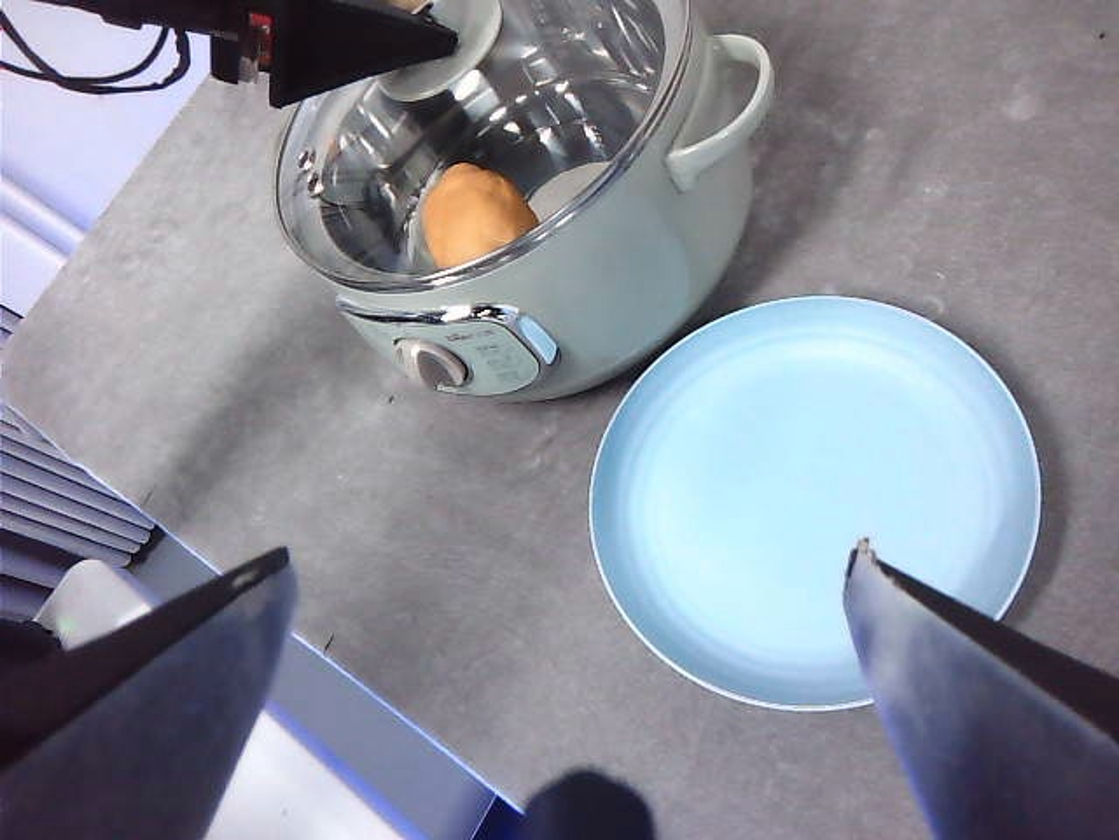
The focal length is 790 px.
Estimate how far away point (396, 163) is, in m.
0.499
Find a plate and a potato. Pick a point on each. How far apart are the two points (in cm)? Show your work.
Plate: pixel (815, 497), depth ≈ 38.2 cm
Potato: pixel (476, 210), depth ≈ 41.3 cm
Difference in the image plane ≈ 22.3 cm
Depth difference = 41.3 - 38.2 = 3.1 cm
Straight-line distance = √(difference in the image plane² + depth difference²) = √(22.3² + 3.1²) = 22.5 cm
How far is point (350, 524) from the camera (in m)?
0.500
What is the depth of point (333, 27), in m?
0.360
